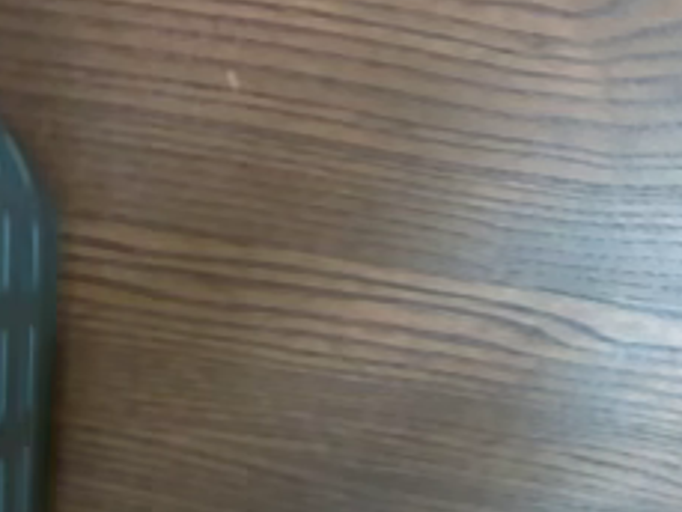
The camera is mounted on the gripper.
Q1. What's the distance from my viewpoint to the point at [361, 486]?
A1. 34.0 cm

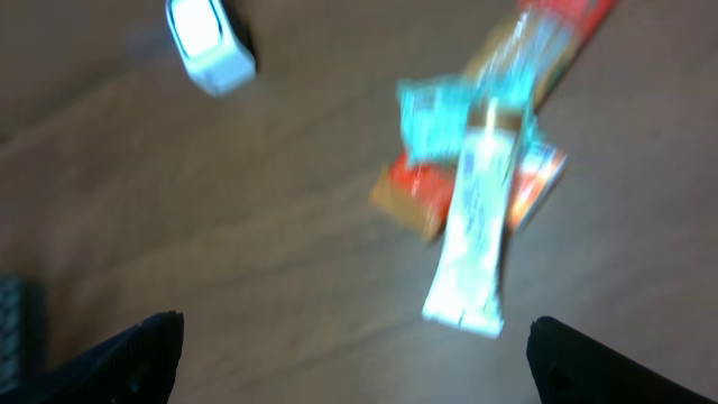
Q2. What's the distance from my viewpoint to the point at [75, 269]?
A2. 62.6 cm

